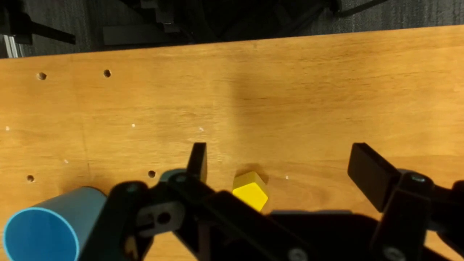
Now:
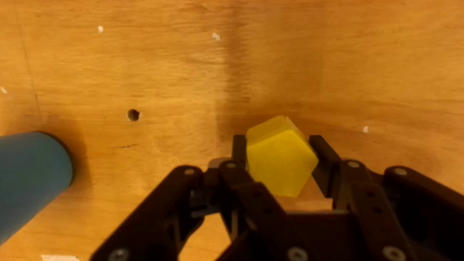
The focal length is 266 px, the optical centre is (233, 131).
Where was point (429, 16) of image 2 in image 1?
[310, 119]
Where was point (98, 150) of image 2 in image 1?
hidden
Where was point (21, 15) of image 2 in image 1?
[83, 117]
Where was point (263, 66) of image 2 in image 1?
[228, 144]
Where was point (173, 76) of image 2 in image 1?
[176, 151]
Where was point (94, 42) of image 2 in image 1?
[129, 132]
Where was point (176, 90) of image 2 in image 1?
[178, 158]
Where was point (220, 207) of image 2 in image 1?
on the gripper
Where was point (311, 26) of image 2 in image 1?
[252, 123]
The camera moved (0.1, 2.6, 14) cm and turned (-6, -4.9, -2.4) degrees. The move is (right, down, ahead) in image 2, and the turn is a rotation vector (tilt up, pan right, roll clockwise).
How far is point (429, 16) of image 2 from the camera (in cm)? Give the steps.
In image 1: (310, 119)
Lens distortion: small
Corrected for the turn = (310, 119) rotated by (6, 4.9, 2.4) degrees = (337, 94)
Disparity in x = 337 - 429 = -92 px
Pixels from centre = 337 - 233 = 104 px
Depth = (focal length * move right - pixels from centre * move ahead) / disparity = (266 * 0.1 - 104 * 14) / (-92) = (26.6 - 1456) / (-92) = -1429.4 / (-92) = 15.5 cm
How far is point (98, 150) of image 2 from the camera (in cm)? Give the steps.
In image 1: hidden, so can't triangulate
Depth by eye ~ 21.1 cm
